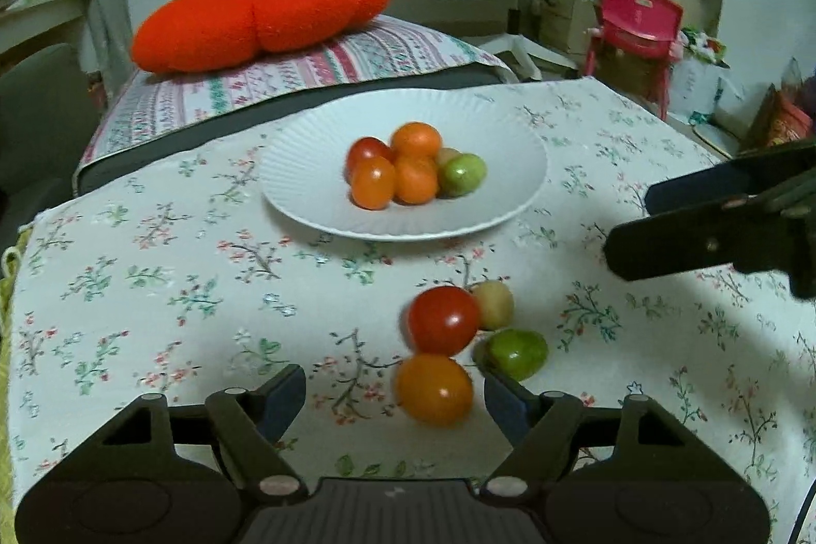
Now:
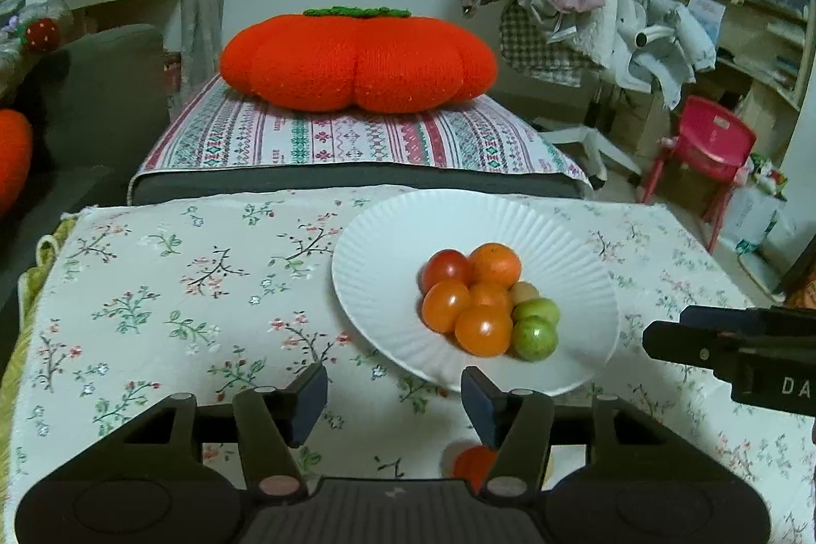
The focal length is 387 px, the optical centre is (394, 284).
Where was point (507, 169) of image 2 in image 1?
[419, 69]
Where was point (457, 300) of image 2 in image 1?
[382, 172]
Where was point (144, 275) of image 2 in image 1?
[100, 247]
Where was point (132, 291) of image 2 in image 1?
[92, 265]
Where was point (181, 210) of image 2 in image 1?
[123, 184]
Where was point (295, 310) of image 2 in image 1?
[237, 230]
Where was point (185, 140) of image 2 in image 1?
[115, 127]
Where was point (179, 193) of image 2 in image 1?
[119, 172]
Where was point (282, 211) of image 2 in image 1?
[214, 156]
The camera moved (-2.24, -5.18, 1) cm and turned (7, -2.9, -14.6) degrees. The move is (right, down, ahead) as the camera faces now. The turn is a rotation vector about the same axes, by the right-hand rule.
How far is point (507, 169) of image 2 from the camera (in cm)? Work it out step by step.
In image 1: (419, 69)
Lens distortion: too large to triangulate
Estimated depth ≈ 42.4 cm
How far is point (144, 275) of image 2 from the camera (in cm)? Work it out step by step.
In image 1: (100, 247)
Lens distortion: too large to triangulate
Estimated depth ≈ 26.4 cm
